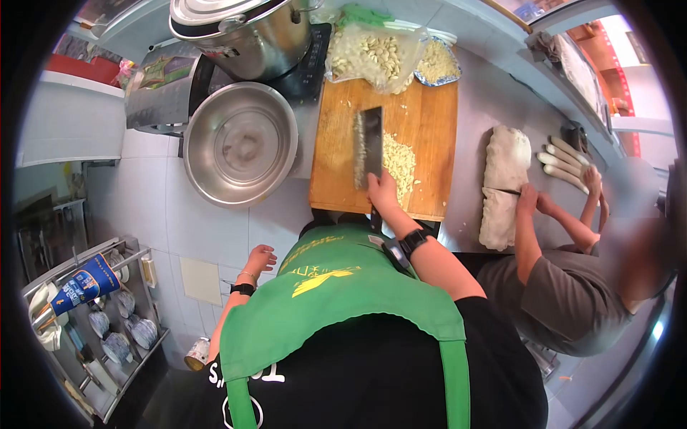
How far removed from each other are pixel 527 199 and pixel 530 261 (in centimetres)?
28.2

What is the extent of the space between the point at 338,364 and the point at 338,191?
52.0 cm

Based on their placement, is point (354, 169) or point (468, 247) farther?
point (468, 247)

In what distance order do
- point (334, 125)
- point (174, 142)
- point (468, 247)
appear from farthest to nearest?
point (174, 142) > point (468, 247) > point (334, 125)

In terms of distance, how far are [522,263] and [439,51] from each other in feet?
2.305

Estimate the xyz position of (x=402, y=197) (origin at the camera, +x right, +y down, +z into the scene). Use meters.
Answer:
(0.160, -0.052, 0.641)

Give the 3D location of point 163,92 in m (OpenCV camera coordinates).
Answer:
(-0.674, -0.446, 0.488)

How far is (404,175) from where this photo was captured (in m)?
0.617

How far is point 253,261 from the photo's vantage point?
1.845 ft

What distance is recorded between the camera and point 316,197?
0.622 meters

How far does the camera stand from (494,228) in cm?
65.7

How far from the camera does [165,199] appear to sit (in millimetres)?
1273

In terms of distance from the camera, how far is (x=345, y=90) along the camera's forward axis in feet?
1.854

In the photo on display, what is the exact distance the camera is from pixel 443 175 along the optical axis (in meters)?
0.639

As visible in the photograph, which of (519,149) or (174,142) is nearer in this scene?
(519,149)

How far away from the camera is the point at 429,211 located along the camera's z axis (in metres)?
0.658

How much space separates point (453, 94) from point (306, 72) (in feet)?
1.529

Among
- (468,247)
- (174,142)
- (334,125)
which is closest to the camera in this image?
(334,125)

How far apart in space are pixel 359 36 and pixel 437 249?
0.622 m

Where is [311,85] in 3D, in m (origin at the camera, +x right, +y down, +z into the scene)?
(-0.106, -0.374, 0.551)

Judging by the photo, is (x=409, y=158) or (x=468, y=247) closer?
(x=409, y=158)

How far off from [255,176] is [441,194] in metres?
0.572

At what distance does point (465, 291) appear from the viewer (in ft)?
1.105
